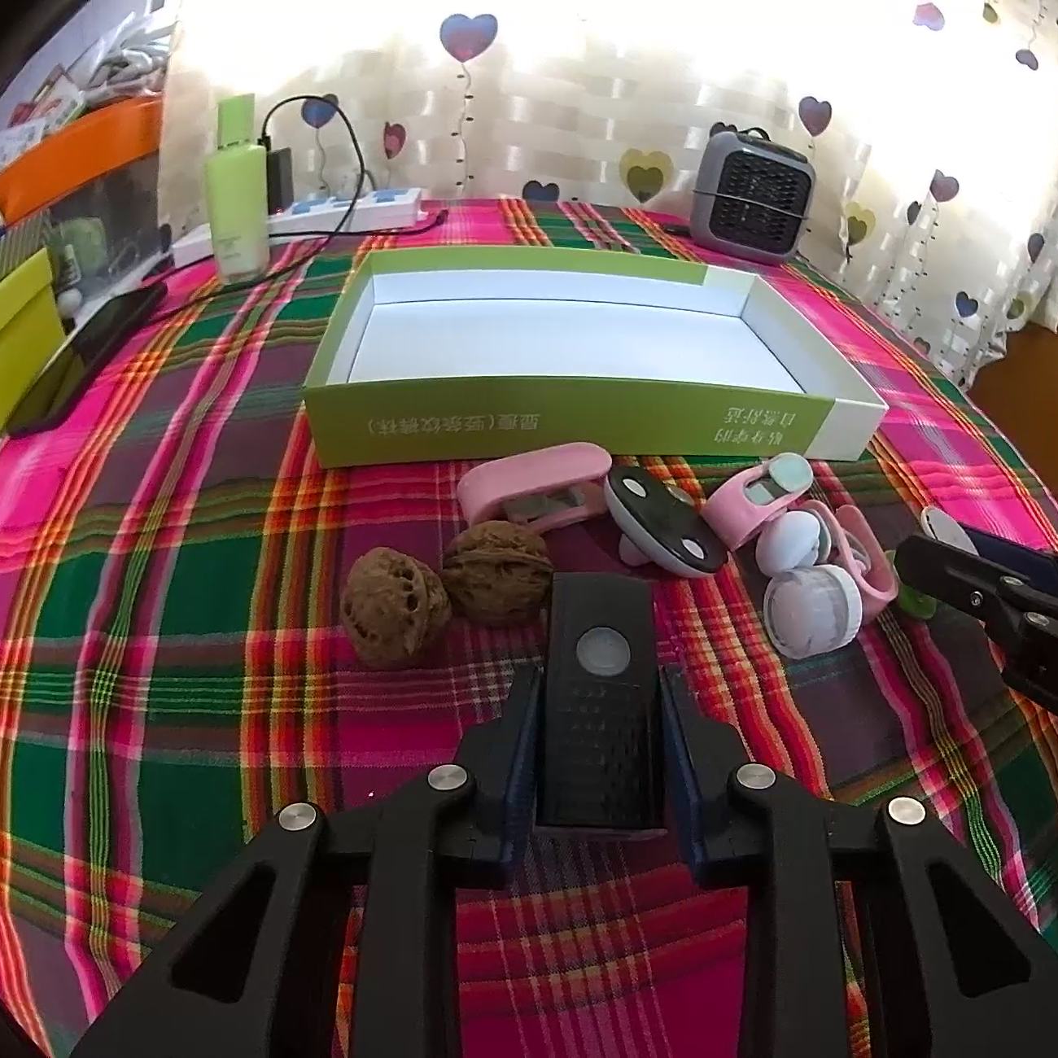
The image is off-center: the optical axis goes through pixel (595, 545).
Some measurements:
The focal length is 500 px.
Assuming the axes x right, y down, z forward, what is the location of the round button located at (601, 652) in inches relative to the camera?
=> [0.0, 0.9, 4.5]
